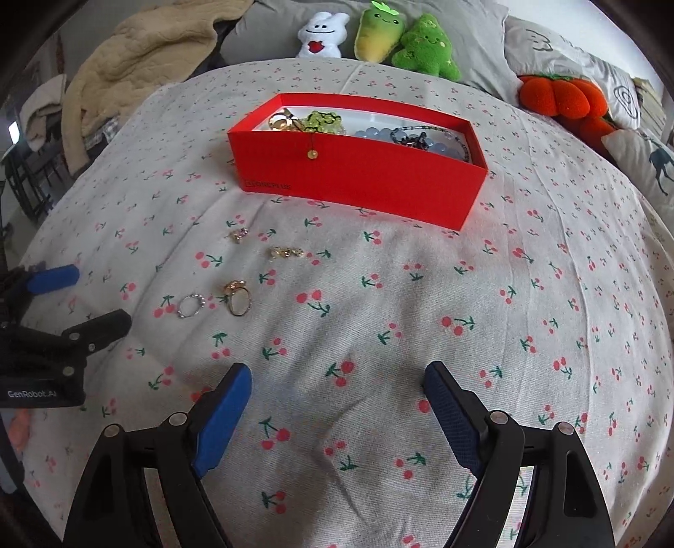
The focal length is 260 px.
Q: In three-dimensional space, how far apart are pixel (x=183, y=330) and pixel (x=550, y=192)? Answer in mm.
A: approx. 379 mm
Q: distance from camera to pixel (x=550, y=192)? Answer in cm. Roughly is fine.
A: approx. 21 cm
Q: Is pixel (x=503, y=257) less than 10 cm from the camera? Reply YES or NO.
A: NO
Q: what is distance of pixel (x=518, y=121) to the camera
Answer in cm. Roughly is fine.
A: approx. 28 cm
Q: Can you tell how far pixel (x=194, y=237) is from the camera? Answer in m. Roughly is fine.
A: approx. 0.16 m
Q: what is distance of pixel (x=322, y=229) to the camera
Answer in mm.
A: approx. 161 mm
